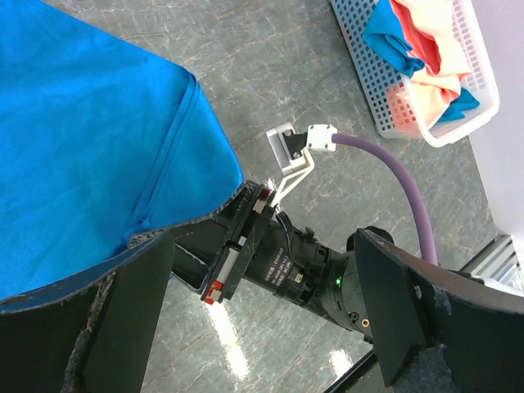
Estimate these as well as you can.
the basket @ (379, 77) from gripper fingertips: 44cm
